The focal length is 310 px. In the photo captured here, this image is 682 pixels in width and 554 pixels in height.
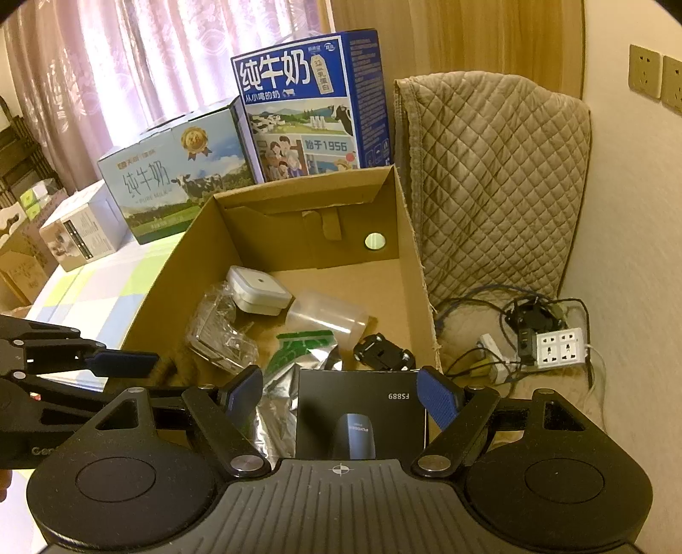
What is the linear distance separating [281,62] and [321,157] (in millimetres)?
166

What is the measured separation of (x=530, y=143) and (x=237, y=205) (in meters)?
0.532

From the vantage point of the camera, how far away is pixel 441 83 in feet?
1.408

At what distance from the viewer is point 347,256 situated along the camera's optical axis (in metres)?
0.402

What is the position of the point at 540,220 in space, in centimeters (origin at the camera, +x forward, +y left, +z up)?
(57.6, -42.9, 16.0)

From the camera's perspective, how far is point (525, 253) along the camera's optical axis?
2.086 feet

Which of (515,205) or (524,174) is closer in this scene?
(524,174)

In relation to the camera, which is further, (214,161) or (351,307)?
(214,161)

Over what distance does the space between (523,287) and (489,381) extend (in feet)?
0.858

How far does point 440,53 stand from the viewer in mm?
424

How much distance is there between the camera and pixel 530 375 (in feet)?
1.921

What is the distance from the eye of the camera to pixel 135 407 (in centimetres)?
7.0

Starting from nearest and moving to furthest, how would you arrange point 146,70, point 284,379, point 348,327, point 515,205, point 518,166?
point 284,379
point 348,327
point 518,166
point 515,205
point 146,70

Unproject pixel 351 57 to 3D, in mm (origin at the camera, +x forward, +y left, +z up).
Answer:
(324, -15, 301)

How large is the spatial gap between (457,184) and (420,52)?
256 millimetres

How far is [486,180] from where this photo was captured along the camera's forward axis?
530 millimetres

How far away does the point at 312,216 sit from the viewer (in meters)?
0.358

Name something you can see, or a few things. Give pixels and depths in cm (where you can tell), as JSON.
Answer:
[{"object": "open cardboard box", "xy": [298, 213], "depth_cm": 35.6}, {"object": "black toy car", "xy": [383, 353], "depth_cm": 28.9}, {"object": "black shaver carton", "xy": [362, 400], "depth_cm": 18.9}, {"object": "power strip", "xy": [558, 347], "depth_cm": 53.3}, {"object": "white case", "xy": [255, 289], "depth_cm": 32.9}, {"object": "clear cup", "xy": [328, 315]}]
